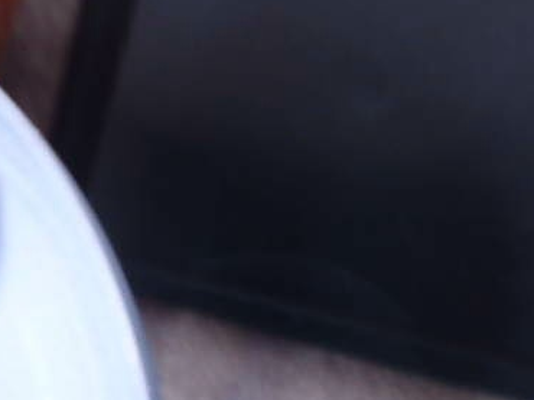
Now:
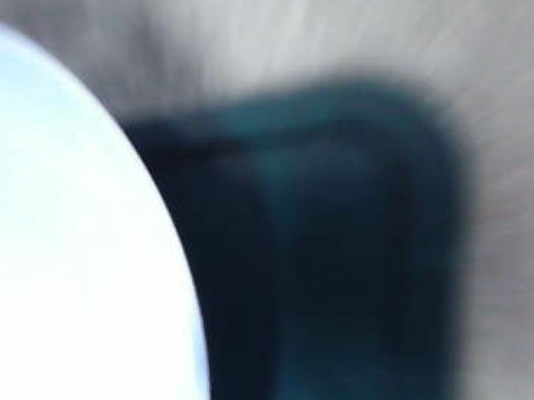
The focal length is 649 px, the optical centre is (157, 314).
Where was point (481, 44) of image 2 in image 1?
out of view
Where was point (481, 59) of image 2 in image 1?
out of view
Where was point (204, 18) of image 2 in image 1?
out of view
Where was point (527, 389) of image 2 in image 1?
out of view
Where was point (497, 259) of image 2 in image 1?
out of view
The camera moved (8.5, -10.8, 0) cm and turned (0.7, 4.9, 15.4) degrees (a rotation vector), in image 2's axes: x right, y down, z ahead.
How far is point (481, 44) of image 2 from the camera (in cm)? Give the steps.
In image 1: out of view, so can't triangulate
Depth ~ 14.7 cm
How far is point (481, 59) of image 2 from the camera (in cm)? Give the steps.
In image 1: out of view, so can't triangulate
Depth ~ 14.7 cm
